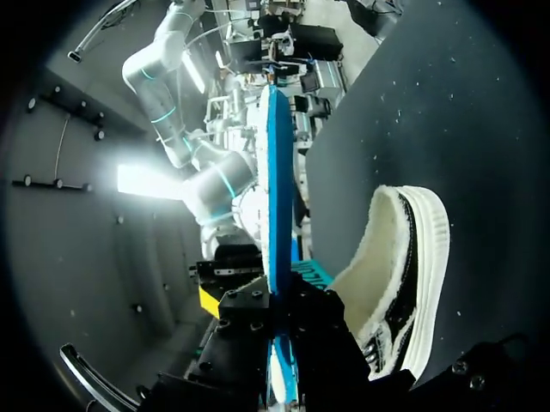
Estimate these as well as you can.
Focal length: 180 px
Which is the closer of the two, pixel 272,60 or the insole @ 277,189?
insole @ 277,189
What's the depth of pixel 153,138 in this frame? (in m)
2.51
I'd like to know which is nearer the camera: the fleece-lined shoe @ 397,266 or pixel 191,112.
fleece-lined shoe @ 397,266
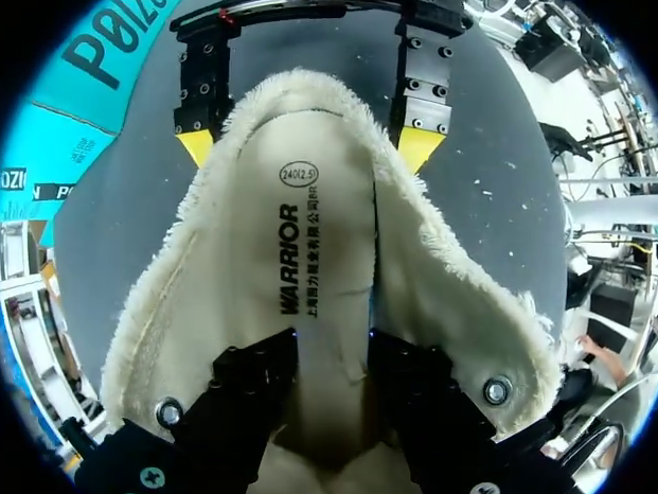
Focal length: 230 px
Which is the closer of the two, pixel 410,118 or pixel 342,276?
pixel 410,118
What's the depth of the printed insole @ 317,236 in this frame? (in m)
0.10
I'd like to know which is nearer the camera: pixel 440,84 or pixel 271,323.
pixel 440,84
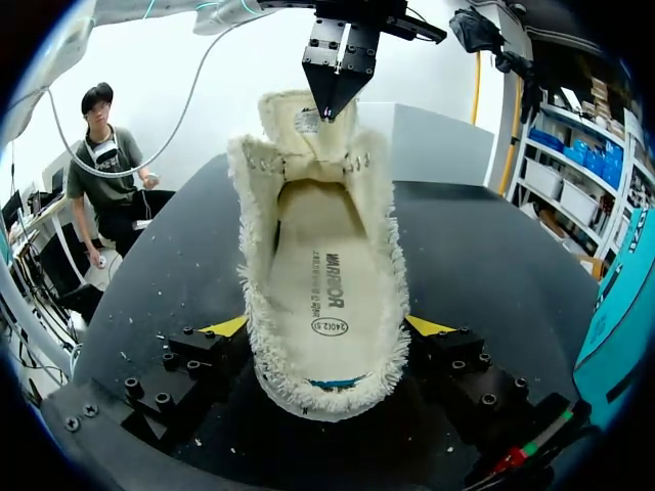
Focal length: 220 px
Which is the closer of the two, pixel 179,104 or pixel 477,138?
pixel 477,138
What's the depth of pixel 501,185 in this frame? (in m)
1.48
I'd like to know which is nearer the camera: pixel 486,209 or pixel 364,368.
pixel 364,368
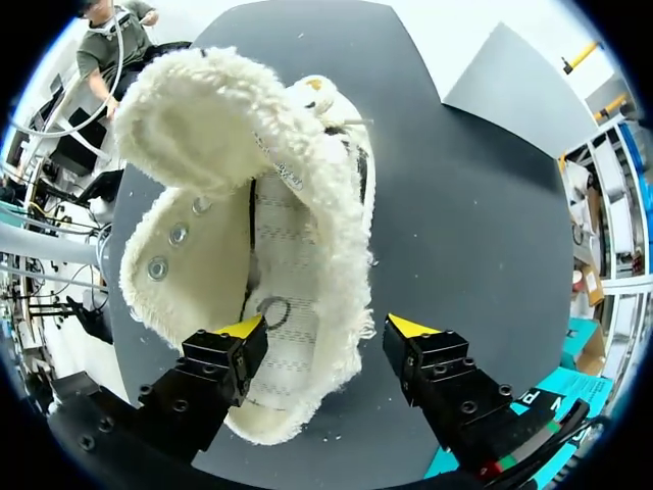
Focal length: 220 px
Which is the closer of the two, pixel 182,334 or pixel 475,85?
pixel 182,334
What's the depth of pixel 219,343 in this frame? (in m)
0.07
